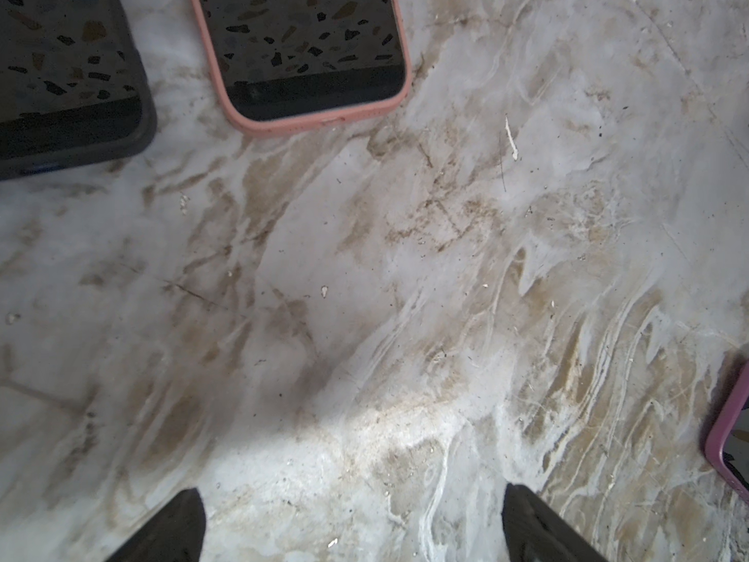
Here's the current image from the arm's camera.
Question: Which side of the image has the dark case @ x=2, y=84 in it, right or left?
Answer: Left.

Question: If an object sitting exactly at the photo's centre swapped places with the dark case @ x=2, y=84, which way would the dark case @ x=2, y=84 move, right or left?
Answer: Right.

